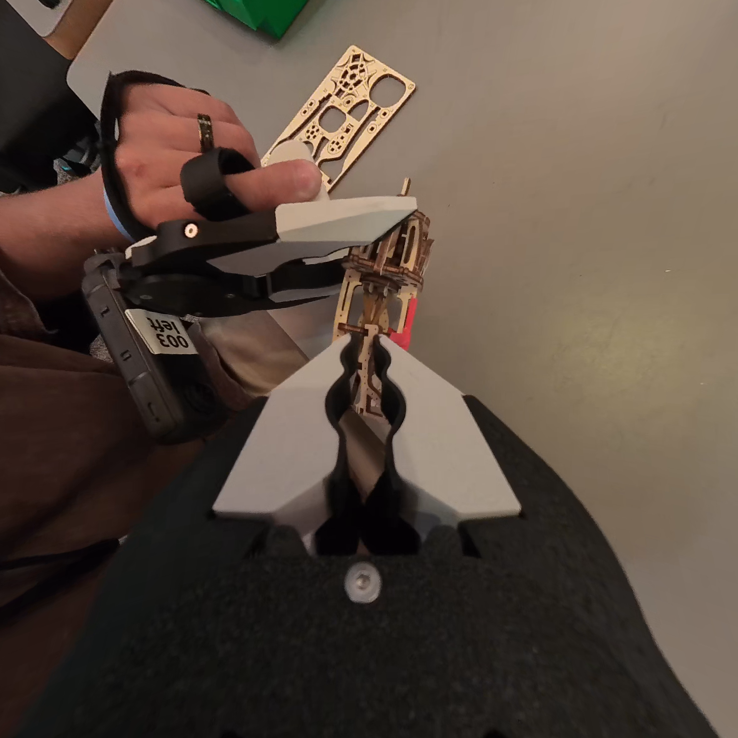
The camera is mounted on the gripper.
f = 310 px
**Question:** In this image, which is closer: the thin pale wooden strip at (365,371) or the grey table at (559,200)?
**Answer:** The thin pale wooden strip

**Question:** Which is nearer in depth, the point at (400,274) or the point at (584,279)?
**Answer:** The point at (400,274)

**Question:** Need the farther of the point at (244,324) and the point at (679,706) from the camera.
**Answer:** The point at (244,324)

